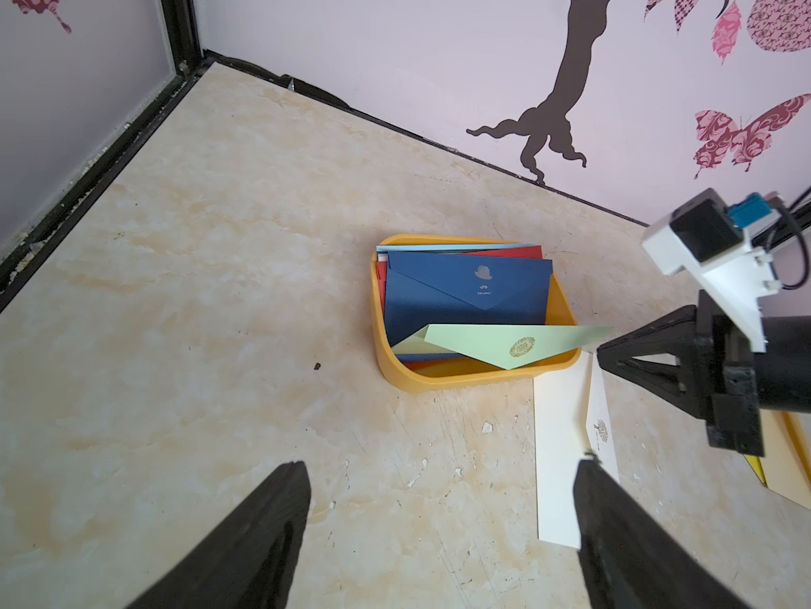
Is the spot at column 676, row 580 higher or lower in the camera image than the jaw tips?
lower

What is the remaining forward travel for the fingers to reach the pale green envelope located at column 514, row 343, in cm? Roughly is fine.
19 cm

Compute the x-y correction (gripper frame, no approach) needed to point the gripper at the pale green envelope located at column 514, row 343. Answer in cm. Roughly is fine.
right 7 cm, down 10 cm

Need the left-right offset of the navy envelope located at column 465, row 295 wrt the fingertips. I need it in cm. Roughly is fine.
right 3 cm

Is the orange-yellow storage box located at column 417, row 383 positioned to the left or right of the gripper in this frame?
left

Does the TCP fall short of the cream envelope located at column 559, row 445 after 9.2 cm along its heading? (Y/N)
Y

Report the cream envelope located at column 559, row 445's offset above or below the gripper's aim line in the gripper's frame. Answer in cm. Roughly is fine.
down 24 cm

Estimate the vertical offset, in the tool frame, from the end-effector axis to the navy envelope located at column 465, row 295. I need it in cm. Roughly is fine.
down 9 cm

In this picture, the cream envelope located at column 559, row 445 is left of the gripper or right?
right

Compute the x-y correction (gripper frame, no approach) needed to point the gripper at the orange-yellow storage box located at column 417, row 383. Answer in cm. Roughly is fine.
left 1 cm, down 13 cm

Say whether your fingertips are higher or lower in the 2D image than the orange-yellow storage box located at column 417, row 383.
lower

